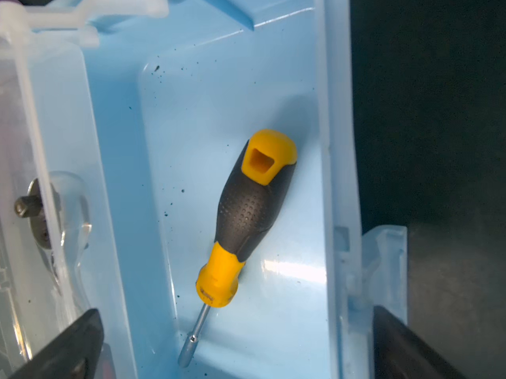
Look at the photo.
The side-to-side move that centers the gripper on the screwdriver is 18 mm right.
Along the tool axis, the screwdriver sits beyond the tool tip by 66 mm.
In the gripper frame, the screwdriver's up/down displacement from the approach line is 24 mm up.
